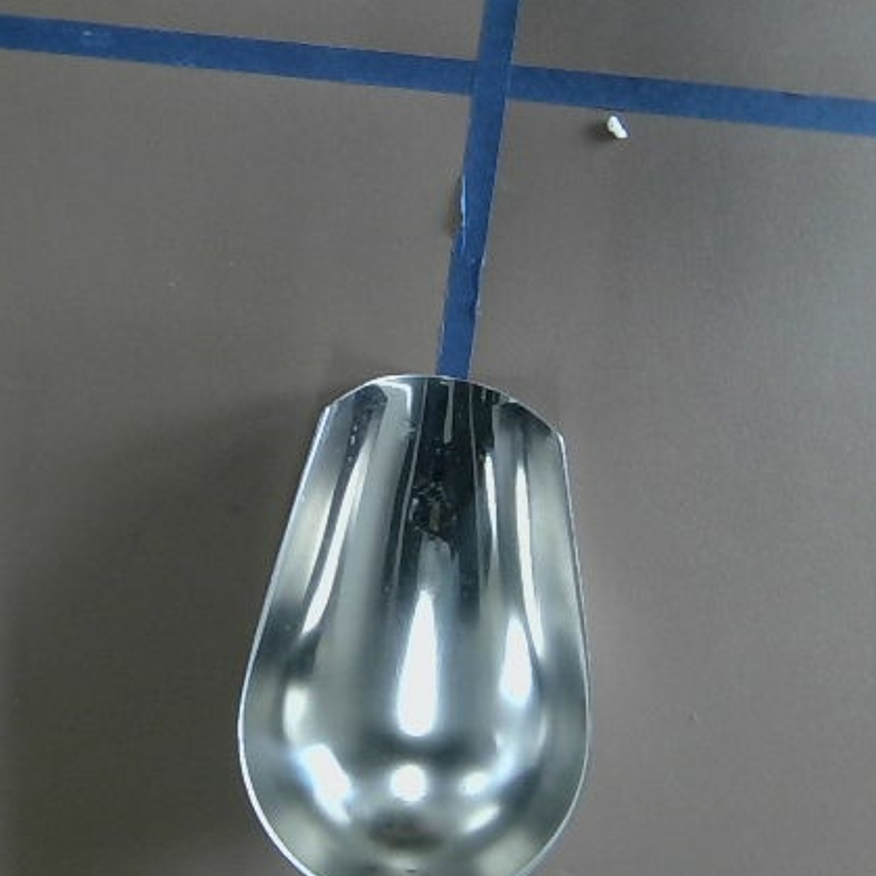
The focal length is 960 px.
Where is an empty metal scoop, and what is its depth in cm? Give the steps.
Pixel: (414, 639)
Endpoints: (262, 610), (588, 680)
Span in the image = sqrt((588 - 262)^2 + (680 - 610)^2) = 333 px
Real span: about 9.6 cm
Depth = focal length * real span / span in the image = 960 * 9.6 / 333 = 27.7 cm
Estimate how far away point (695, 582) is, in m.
0.296
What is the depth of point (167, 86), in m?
0.293
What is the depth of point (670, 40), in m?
0.282
